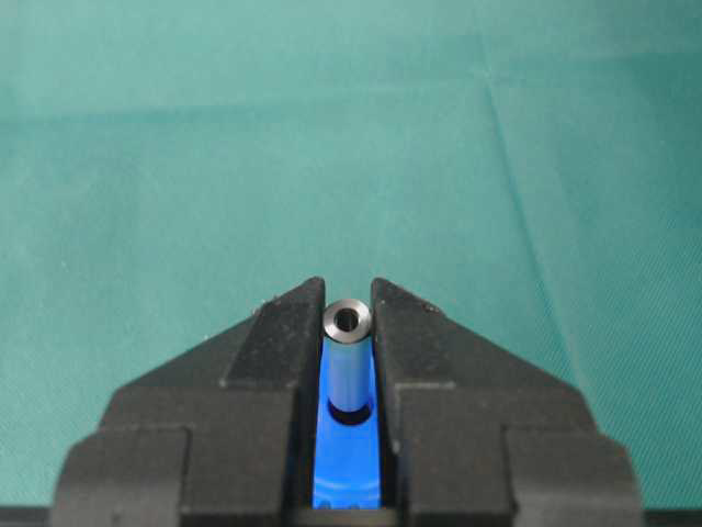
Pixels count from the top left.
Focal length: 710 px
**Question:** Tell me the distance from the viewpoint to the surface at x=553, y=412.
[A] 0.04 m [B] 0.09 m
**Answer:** B

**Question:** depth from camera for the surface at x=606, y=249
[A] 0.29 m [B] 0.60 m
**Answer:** A

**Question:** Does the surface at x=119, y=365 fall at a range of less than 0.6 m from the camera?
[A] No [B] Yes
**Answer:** B

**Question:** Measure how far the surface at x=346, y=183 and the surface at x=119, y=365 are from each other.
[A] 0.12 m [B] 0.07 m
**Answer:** A

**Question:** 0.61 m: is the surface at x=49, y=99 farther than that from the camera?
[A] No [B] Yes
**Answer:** A

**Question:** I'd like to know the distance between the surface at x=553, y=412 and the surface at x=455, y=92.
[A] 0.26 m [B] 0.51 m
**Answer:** A

